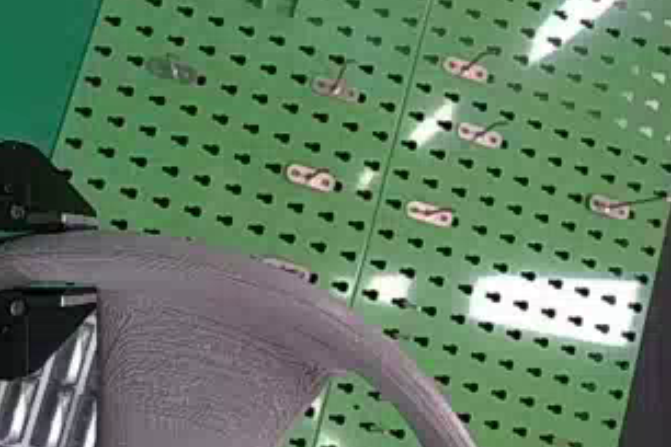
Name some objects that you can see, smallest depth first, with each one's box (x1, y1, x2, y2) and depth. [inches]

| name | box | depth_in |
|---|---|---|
| metal pegboard hook | [147, 53, 200, 83] | 27.8 |
| metal pegboard hook | [285, 164, 338, 193] | 28.9 |
| metal pegboard hook | [311, 59, 362, 103] | 29.4 |
| metal pegboard hook | [406, 202, 456, 228] | 29.5 |

